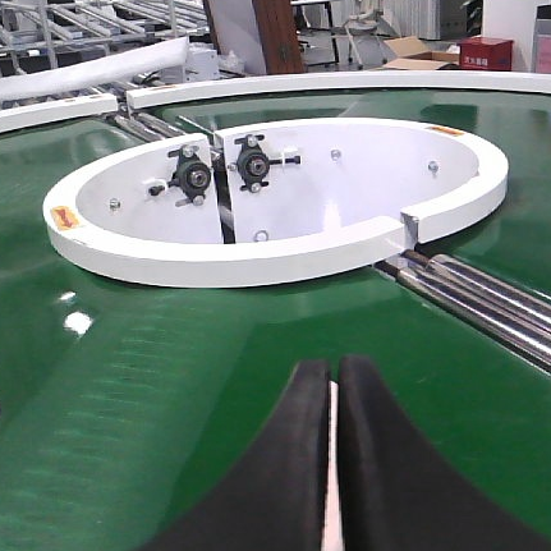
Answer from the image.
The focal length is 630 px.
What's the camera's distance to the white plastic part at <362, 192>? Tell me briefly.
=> 1163 mm from the camera.
